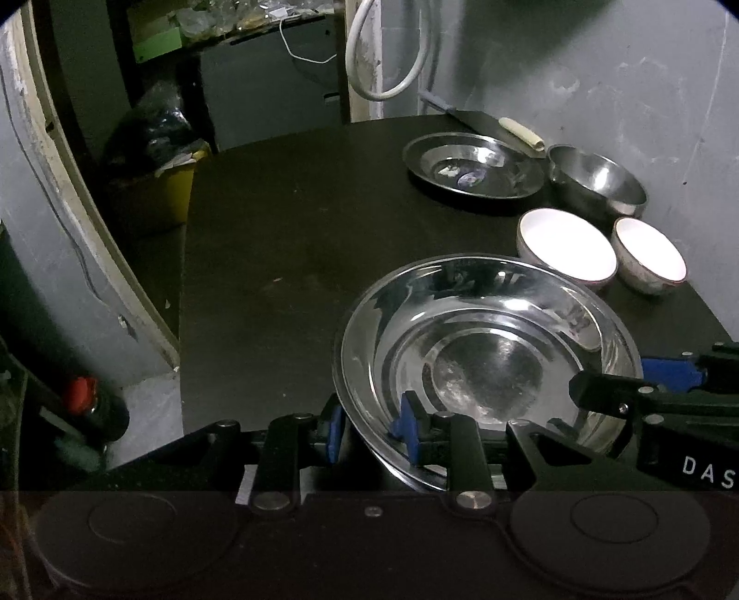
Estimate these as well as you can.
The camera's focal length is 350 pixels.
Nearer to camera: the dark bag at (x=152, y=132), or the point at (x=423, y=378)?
The point at (x=423, y=378)
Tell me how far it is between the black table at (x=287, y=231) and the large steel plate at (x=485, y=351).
Approx. 203 millimetres
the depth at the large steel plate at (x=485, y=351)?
Approx. 197 millimetres
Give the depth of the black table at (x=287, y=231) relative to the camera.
Approx. 299 millimetres
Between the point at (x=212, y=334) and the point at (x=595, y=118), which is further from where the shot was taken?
The point at (x=595, y=118)
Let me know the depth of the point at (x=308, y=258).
Approx. 276 millimetres
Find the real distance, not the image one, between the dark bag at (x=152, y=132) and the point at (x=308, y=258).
Approx. 1496 millimetres
